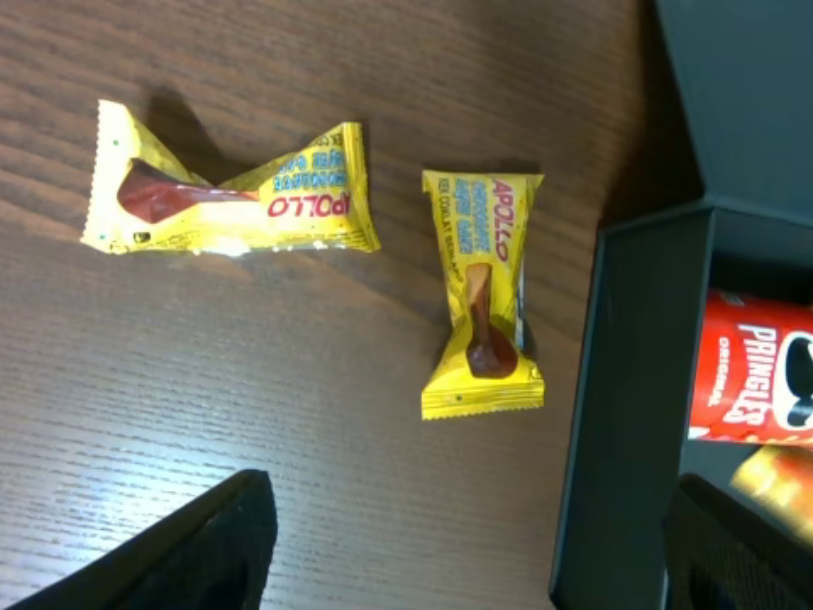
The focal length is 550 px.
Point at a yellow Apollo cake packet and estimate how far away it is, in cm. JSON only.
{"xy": [290, 205], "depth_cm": 20.7}
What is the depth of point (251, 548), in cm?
8.9
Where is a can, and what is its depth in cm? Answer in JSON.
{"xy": [795, 363], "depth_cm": 21.1}
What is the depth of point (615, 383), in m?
0.24
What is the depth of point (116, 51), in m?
0.22
